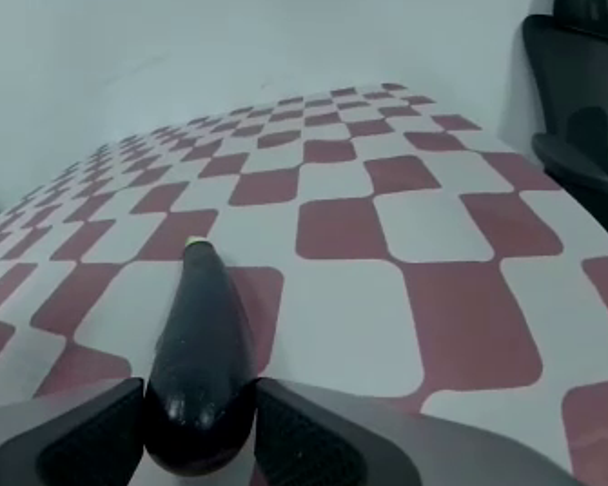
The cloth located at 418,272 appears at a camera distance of 19.1 cm.
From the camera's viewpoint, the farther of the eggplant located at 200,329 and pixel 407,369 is pixel 407,369.
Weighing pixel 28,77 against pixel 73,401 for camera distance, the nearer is pixel 73,401.
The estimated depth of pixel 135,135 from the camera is 76.1 cm.
